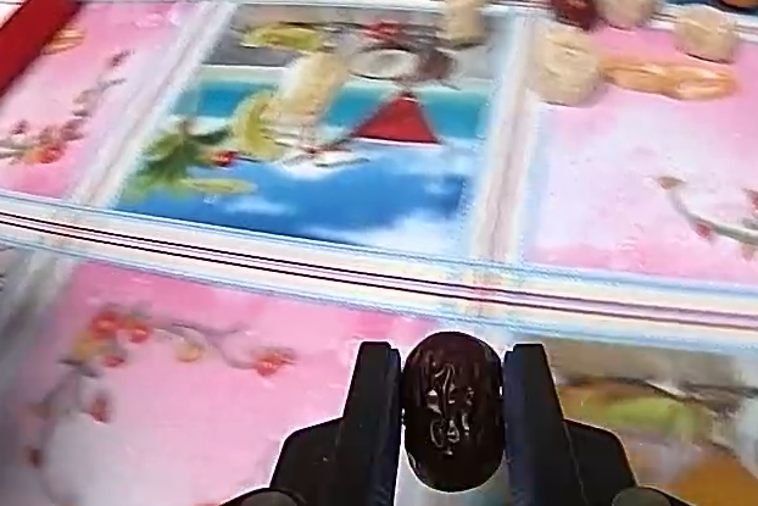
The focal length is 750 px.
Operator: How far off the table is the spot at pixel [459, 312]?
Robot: Its height is 0 millimetres.
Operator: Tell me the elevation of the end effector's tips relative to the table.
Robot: The tips are 63 millimetres up.
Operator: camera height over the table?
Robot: The camera is at 181 millimetres.
